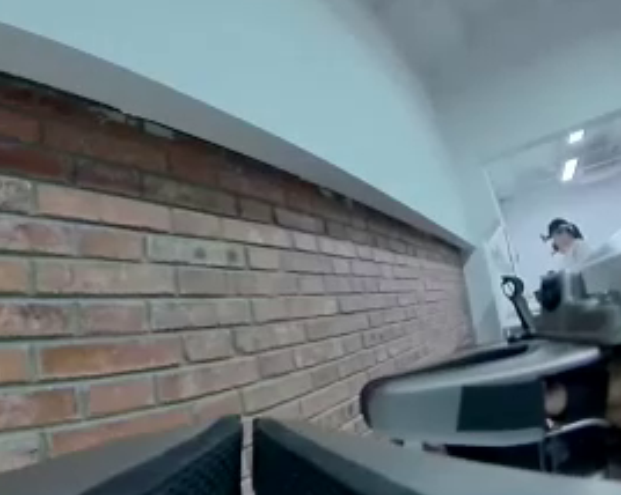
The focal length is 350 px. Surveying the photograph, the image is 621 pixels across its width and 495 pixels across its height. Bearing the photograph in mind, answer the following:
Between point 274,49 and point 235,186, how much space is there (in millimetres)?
381

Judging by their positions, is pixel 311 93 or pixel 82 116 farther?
pixel 311 93

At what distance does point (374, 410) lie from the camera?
13.9 centimetres

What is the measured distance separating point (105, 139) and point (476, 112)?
3.076m

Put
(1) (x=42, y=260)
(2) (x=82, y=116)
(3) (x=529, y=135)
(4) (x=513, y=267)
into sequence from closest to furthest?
(1) (x=42, y=260) < (2) (x=82, y=116) < (3) (x=529, y=135) < (4) (x=513, y=267)

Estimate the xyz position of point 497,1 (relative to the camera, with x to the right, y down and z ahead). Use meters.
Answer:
(1.640, -2.038, 2.509)

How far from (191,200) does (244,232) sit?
0.499ft

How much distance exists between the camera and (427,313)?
1.713 metres

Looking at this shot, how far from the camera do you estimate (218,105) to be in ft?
1.918

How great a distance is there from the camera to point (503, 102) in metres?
2.710

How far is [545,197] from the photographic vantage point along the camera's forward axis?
5686 mm

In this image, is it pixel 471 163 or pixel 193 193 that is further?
pixel 471 163

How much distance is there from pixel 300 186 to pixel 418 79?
236.1 centimetres

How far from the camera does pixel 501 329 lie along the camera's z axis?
8.383ft

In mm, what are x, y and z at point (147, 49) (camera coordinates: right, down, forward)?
(-249, -321, 472)

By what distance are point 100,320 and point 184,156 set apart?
1.231 feet

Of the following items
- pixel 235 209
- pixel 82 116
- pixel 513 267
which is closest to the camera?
pixel 82 116

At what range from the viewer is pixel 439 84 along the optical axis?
301.8cm

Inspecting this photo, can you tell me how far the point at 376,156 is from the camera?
122.8 centimetres

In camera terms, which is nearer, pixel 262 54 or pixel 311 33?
pixel 262 54

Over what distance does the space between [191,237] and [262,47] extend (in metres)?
0.509

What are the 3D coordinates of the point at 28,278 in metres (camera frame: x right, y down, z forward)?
(-0.375, 0.043, 0.375)

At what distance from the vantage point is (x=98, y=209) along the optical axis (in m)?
0.488
